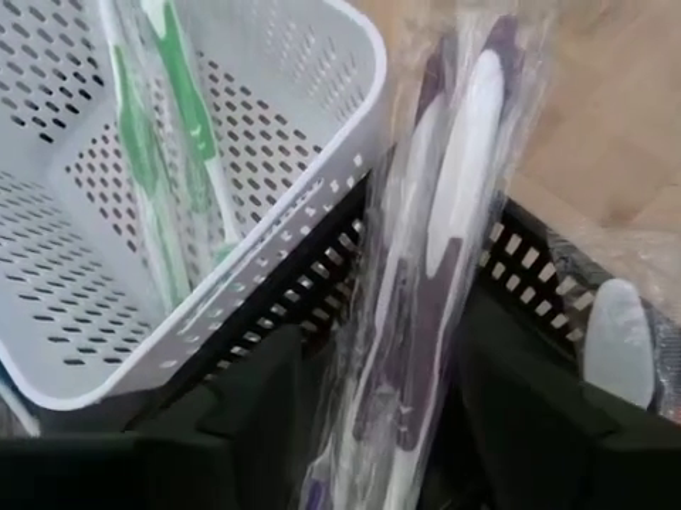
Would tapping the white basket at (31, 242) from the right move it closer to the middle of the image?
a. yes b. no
b. no
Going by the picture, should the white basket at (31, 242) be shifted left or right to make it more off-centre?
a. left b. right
a. left
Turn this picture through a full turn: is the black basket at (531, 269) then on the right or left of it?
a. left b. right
b. right
